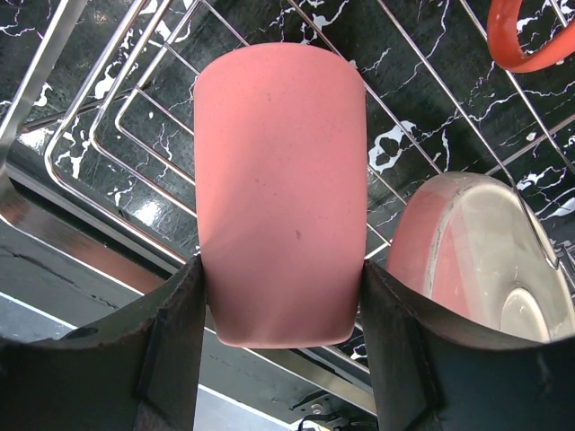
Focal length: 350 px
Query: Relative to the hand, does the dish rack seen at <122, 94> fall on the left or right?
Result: Left.
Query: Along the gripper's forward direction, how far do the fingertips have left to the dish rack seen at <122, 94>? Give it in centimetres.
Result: 12.4 centimetres.
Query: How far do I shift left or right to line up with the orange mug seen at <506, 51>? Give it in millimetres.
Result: 100 millimetres right.
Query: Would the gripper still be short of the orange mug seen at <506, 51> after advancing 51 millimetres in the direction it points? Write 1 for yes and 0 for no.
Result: 1
